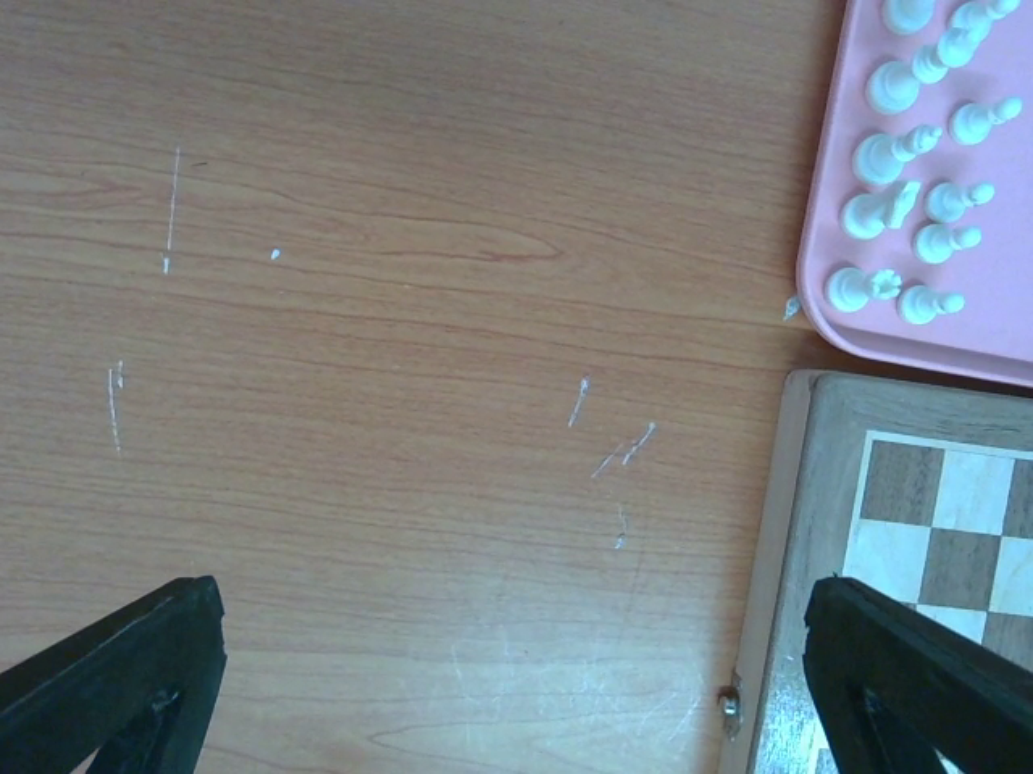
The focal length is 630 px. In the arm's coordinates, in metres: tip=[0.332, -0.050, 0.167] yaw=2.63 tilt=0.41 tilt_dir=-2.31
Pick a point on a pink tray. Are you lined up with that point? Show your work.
Pink tray: at (985, 342)
Going straight down, the gripper lands at: (476, 462)
Error right in the picture ~ 0.212 m
Error up in the picture ~ 0.048 m
Picture right, in the arm's axes = (cos(yaw), sin(yaw)) = (cos(2.63), sin(2.63)) = (-0.872, 0.490)
Picture up, in the arm's axes = (-sin(yaw), cos(yaw)) = (-0.490, -0.872)
Move = error right * picture right + error up * picture up = 0.212 * (-0.872, 0.490) + 0.048 * (-0.490, -0.872) = (-0.208, 0.062) m
Target = tip + move = (0.332, -0.050) + (-0.208, 0.062) = (0.124, 0.012) m
Distance to move = sqrt((-0.208)**2 + 0.062**2) = 0.217 m
Lined up (within 0.02 m)? 0.217 >= 0.02, so no
